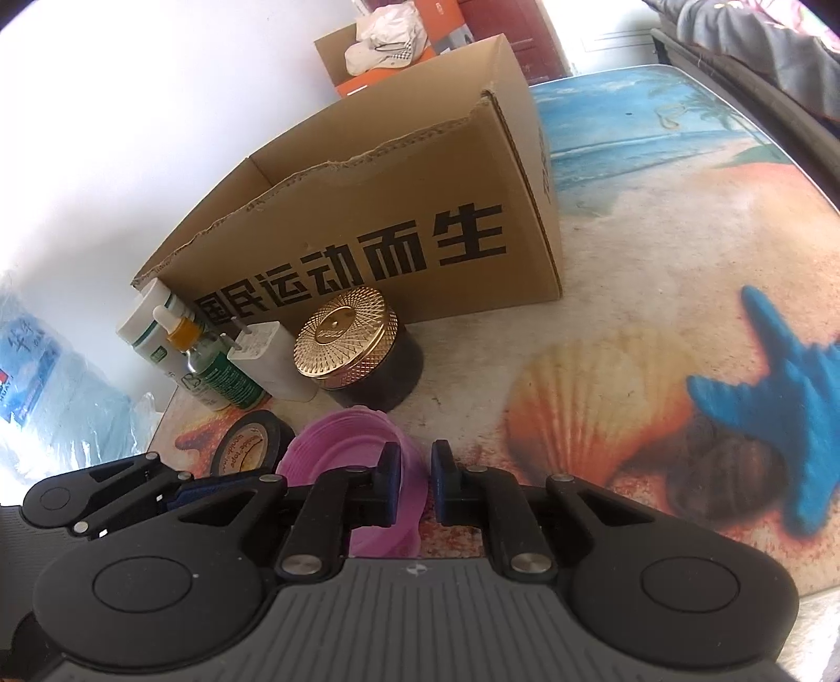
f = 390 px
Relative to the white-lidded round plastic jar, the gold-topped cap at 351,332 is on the right in the image.
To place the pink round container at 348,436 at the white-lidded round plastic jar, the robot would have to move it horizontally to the left in the image.
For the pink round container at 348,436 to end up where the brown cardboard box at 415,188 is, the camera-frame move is 29 millimetres right, 104 millimetres up and 13 millimetres back.
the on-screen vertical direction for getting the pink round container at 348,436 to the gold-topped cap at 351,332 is up
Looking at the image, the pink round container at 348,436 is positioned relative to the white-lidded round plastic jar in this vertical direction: down.
